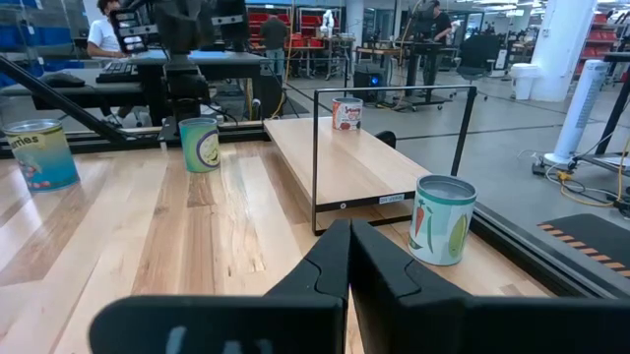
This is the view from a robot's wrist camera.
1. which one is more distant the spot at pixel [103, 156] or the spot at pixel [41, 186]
spot at pixel [103, 156]
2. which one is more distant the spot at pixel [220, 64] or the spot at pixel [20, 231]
spot at pixel [220, 64]
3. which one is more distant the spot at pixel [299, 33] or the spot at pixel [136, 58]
spot at pixel [299, 33]
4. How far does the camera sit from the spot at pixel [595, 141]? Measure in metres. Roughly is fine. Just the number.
3.23
